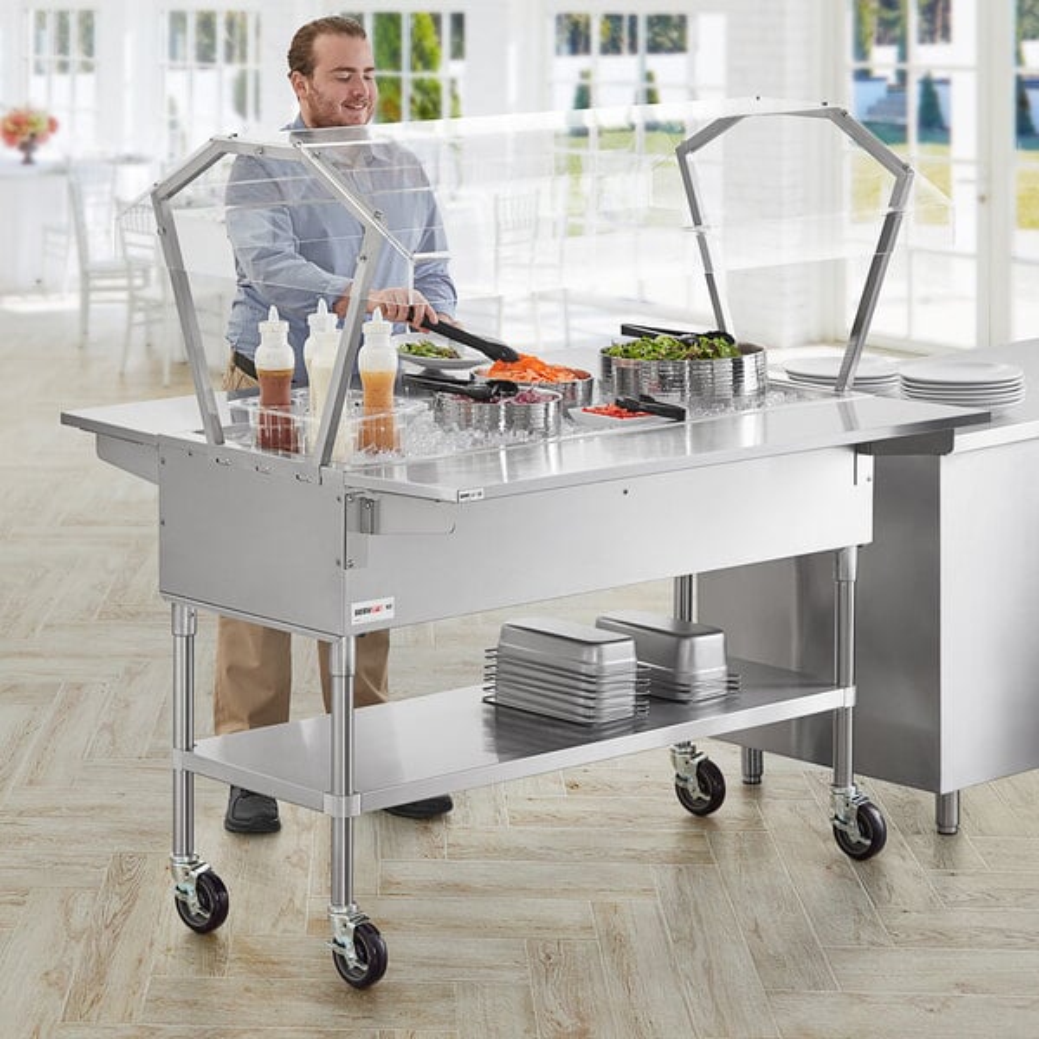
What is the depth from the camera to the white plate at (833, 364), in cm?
715.8
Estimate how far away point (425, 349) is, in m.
6.478
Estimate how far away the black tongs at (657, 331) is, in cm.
689.4
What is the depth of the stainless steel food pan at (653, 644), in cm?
660.4
